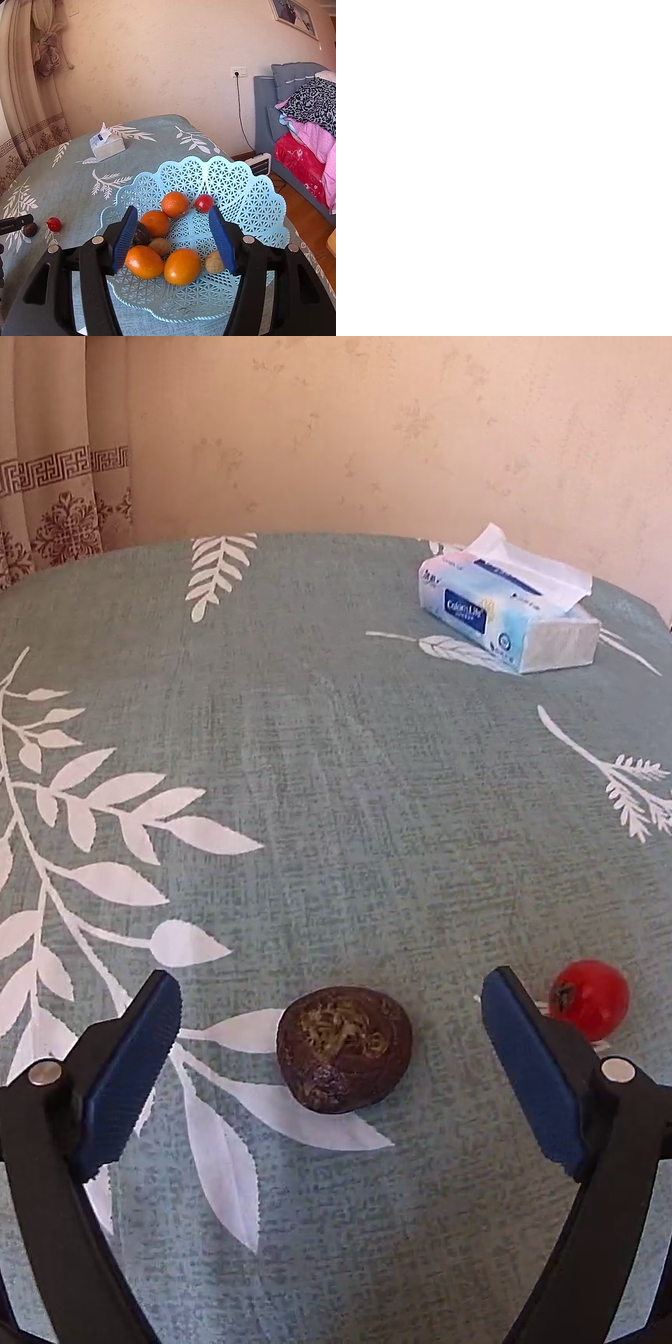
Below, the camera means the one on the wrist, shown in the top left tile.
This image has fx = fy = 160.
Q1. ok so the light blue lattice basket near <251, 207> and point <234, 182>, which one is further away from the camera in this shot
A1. point <234, 182>

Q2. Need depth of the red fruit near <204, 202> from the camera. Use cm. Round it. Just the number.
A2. 21

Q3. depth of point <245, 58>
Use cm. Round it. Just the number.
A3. 107

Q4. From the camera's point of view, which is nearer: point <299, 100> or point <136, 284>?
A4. point <136, 284>

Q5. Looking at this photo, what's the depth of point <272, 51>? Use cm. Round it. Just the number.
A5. 102

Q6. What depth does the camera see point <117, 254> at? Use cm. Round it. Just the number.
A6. 7

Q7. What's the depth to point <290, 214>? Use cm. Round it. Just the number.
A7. 88

